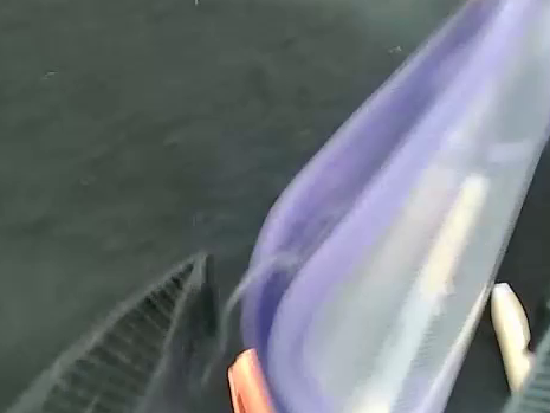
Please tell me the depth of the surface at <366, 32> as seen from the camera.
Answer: around 0.396 m
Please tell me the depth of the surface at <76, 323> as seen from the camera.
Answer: around 0.236 m
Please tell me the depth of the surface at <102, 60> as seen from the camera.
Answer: around 0.345 m
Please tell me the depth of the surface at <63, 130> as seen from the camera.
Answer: around 0.304 m
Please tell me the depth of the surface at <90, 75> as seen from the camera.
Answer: around 0.335 m
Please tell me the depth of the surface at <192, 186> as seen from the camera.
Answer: around 0.290 m
